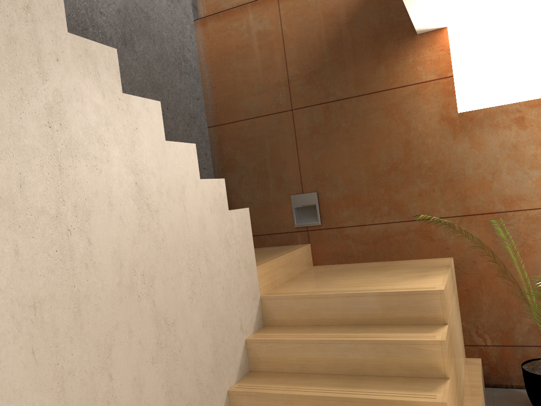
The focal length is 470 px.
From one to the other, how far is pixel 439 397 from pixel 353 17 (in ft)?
8.77

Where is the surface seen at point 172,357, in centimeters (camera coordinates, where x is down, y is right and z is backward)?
(66, -42, -201)

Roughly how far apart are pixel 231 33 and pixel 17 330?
3.14 m

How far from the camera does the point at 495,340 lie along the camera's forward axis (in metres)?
3.24

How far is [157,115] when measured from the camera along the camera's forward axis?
2105 mm

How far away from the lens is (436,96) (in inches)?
130

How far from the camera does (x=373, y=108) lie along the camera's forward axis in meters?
3.48

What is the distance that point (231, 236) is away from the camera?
8.52ft

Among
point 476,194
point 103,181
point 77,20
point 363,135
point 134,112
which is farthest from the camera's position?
point 363,135

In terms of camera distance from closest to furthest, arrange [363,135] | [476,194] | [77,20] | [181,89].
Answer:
[77,20] < [476,194] < [363,135] < [181,89]

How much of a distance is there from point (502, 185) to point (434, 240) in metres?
0.58

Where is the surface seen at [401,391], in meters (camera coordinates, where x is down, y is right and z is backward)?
(0.85, 0.59, -2.11)

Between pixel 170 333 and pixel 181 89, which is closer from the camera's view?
pixel 170 333

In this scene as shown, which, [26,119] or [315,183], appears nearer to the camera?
[26,119]

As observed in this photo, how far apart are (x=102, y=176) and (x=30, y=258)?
428 millimetres

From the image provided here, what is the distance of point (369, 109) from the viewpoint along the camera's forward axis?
138 inches

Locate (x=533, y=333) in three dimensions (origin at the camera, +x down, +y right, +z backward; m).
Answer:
(0.88, 1.77, -3.14)

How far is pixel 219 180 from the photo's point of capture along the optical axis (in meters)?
2.54

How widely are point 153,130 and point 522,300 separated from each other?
265 cm

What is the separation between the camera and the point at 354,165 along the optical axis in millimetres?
3563

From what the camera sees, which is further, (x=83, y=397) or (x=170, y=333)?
(x=170, y=333)

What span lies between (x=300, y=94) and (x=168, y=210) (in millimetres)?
1962

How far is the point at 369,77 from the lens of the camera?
11.4 ft
